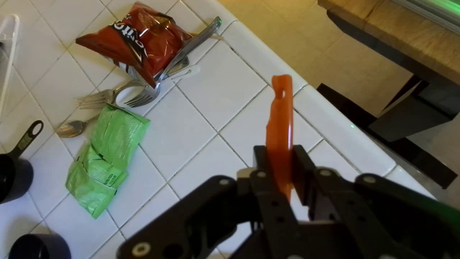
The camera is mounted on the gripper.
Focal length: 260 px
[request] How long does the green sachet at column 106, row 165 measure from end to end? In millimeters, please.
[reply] 172 millimeters
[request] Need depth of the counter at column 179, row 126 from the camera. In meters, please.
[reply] 0.428 meters
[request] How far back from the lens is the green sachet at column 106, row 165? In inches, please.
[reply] 16.9 inches
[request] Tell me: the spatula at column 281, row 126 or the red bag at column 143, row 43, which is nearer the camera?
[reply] the spatula
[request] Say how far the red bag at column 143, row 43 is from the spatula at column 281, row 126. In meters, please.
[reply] 0.348 meters
